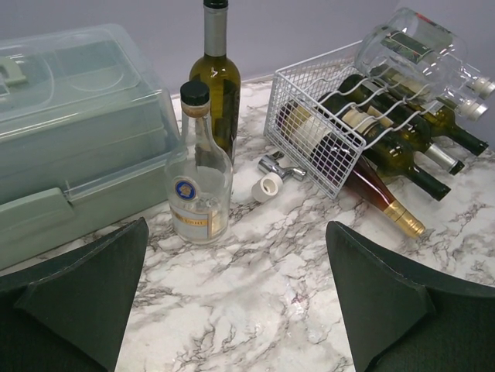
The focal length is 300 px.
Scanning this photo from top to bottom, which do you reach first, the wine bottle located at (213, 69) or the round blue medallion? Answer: the wine bottle
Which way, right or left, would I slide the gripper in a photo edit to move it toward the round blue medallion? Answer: left
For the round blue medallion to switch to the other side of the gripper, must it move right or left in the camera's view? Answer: right
